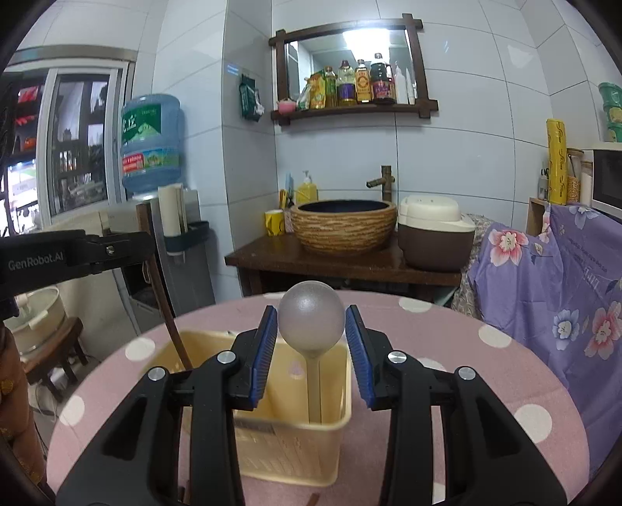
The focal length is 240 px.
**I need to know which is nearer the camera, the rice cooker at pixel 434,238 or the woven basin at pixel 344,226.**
the rice cooker

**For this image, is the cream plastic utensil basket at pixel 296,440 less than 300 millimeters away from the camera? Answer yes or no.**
yes

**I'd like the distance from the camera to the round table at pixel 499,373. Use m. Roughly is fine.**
0.24 meters

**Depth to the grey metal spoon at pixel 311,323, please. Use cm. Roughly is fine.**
12 centimeters

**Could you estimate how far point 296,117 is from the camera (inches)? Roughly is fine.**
39 inches

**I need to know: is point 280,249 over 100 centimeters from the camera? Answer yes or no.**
no

